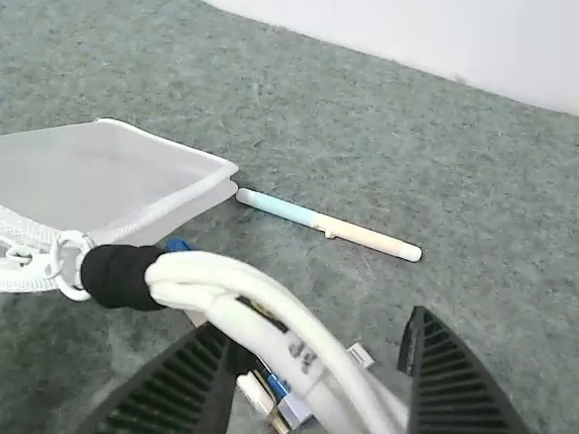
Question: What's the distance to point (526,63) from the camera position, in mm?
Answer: 478 mm, roughly.

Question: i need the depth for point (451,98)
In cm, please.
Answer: It's roughly 47.0 cm from the lens.

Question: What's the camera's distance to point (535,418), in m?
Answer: 0.280 m from the camera.

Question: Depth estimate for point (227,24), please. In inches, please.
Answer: Roughly 20.8 in from the viewpoint.

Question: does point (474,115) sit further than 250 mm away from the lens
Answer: Yep

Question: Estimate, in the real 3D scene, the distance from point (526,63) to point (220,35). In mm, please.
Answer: Around 331 mm.

